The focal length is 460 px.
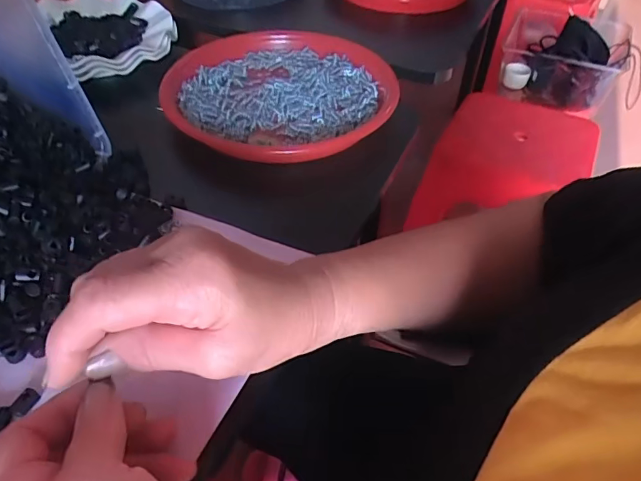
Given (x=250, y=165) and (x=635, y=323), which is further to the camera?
(x=250, y=165)

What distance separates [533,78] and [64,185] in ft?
4.21

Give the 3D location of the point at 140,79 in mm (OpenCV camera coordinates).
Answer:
(-204, -184, 523)

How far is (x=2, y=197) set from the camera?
335mm

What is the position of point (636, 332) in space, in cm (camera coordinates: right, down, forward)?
(12.2, 3.5, 17.8)

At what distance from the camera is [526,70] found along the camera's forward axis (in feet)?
4.14

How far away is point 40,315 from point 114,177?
0.479 ft

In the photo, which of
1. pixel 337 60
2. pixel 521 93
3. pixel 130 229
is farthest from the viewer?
pixel 521 93

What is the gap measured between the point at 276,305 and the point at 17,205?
0.24 metres

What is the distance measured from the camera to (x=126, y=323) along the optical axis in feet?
0.62

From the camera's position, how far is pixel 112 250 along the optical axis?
0.33 metres

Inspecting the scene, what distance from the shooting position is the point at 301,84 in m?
0.50

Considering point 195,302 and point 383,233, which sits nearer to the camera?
point 195,302

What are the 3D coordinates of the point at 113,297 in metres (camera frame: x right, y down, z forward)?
(-0.083, 0.023, 0.184)

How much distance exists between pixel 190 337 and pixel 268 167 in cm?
25.0

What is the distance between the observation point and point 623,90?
1.17m

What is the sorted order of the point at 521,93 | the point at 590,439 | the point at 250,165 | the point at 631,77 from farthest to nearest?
the point at 521,93 > the point at 631,77 > the point at 250,165 > the point at 590,439

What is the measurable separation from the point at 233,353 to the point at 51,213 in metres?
0.22

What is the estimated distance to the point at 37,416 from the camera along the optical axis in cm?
20.8

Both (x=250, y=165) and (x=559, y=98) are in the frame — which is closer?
(x=250, y=165)

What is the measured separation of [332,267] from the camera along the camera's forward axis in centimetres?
26.6

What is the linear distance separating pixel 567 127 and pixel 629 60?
31.0cm

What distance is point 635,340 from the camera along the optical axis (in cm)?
17.8
